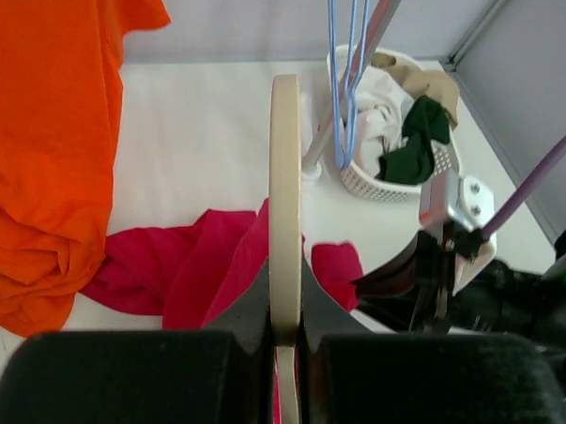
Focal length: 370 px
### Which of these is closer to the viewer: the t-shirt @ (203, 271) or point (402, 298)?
Point (402, 298), it seems.

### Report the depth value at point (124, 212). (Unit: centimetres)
Looks like 58.1cm.

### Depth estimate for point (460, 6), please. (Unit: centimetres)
87.5cm, roughly.

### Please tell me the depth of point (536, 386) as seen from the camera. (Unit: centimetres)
Somewhere near 3.1cm.

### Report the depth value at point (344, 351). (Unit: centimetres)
The camera is 3.3cm from point (344, 351).

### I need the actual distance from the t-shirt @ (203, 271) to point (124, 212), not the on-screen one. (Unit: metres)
Close to 0.169m.

